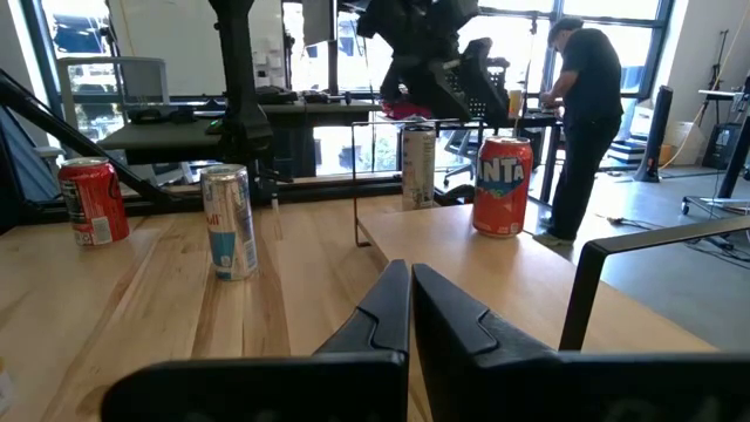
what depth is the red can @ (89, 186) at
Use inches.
20.1 inches
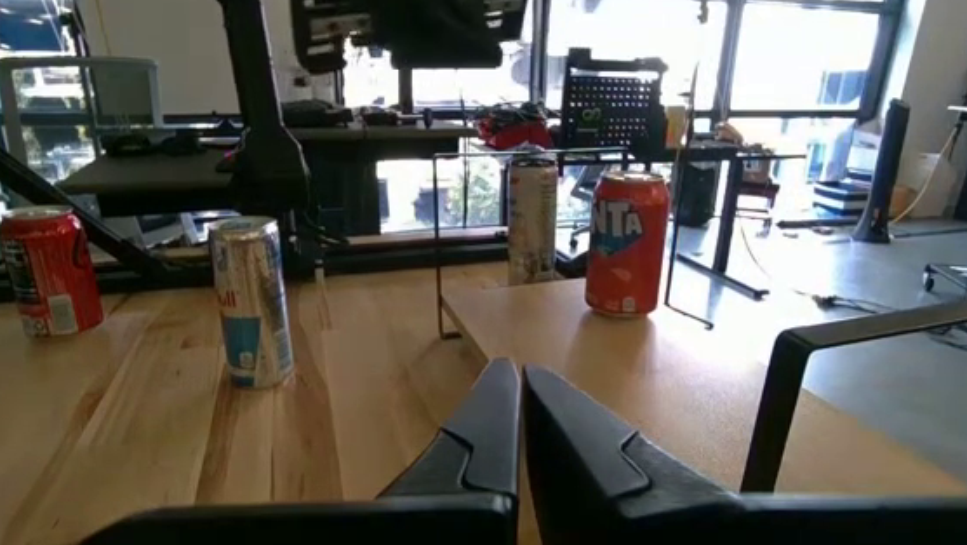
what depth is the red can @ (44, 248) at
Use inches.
20.1 inches
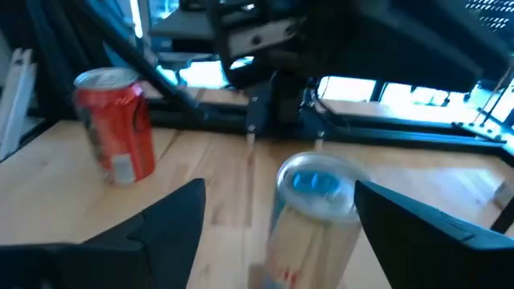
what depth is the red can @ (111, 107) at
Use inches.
9.8 inches
